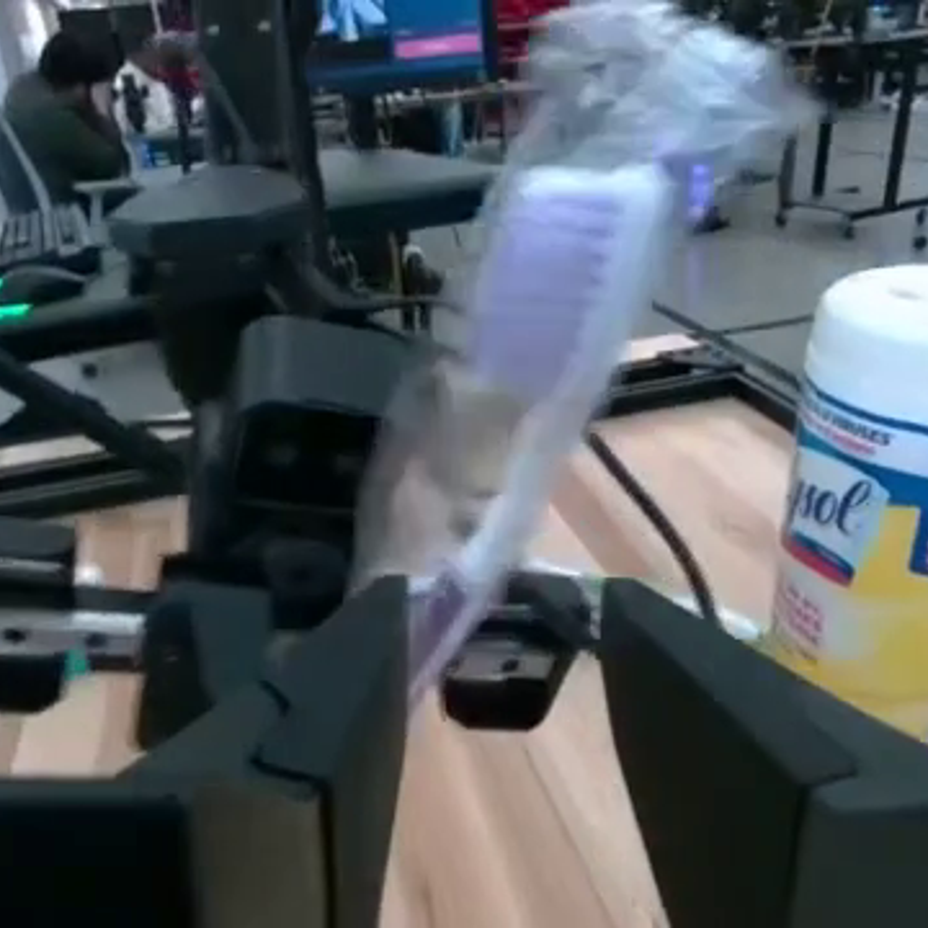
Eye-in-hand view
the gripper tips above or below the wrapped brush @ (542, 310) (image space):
below
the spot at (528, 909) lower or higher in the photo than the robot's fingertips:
lower
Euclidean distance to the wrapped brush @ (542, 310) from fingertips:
39 millimetres
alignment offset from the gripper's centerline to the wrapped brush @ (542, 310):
right 4 millimetres; up 37 millimetres
